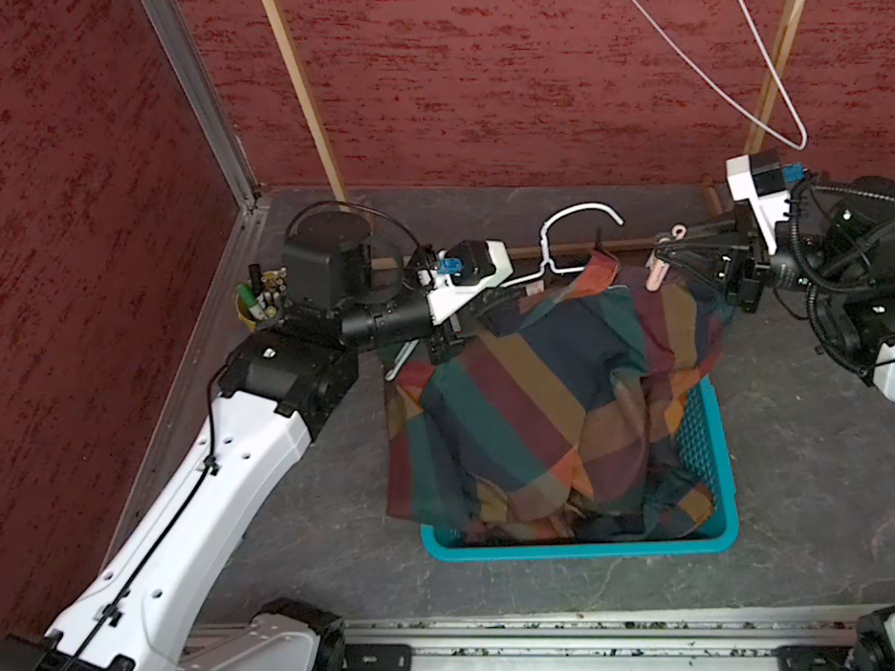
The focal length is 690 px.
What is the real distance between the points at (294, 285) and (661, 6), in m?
0.679
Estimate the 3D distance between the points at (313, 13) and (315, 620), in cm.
78.5
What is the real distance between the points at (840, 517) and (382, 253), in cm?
68.5
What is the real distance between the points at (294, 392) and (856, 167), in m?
1.055
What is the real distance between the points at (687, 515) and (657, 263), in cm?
28.9
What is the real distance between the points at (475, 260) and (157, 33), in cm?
73.5
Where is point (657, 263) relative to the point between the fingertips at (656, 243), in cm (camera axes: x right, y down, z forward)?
0.2, 2.0, 0.7
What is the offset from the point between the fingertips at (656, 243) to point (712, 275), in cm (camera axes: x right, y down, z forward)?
5.3, 3.2, -1.1
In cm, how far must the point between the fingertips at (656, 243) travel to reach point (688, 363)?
14.1
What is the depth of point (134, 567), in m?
0.420
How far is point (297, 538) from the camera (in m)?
0.856
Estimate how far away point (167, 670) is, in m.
0.414
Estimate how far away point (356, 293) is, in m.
0.571
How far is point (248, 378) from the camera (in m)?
0.515
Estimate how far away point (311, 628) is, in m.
0.651
